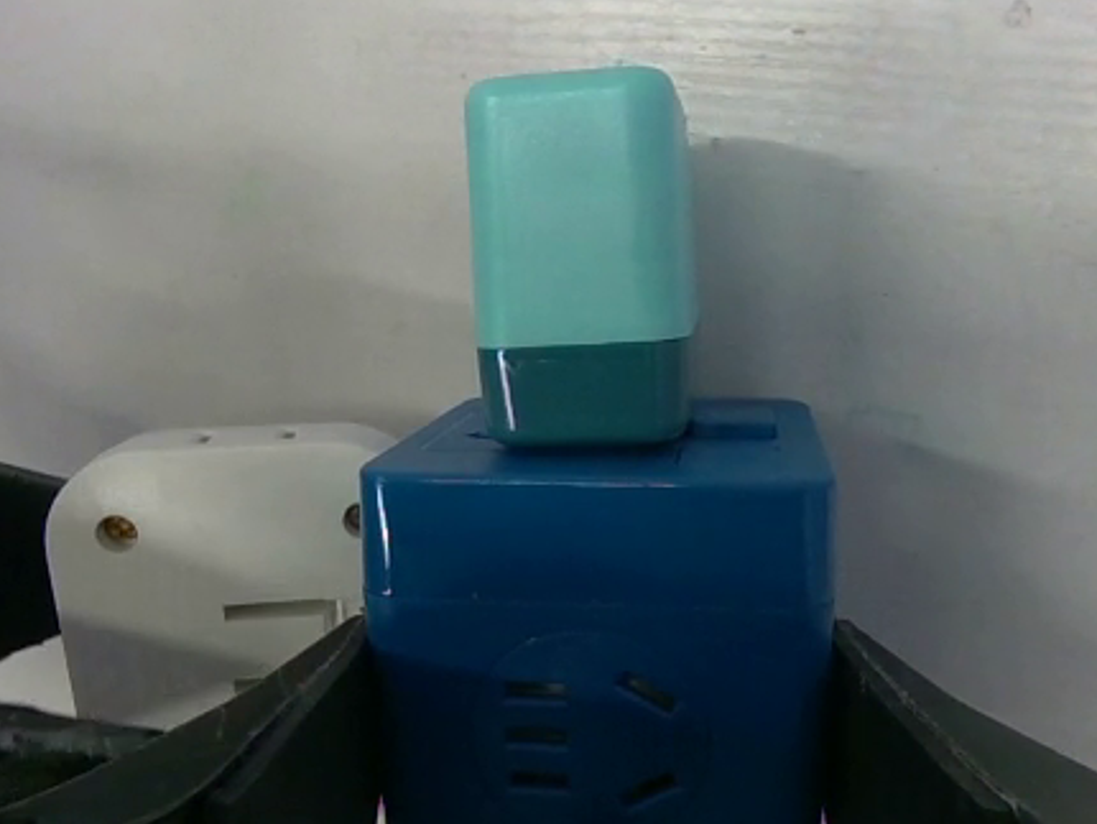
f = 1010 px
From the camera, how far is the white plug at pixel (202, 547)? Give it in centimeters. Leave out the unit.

15.2

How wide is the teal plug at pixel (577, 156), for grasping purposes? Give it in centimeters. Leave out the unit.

2.7

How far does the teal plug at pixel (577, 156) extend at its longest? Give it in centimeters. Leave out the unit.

4.4

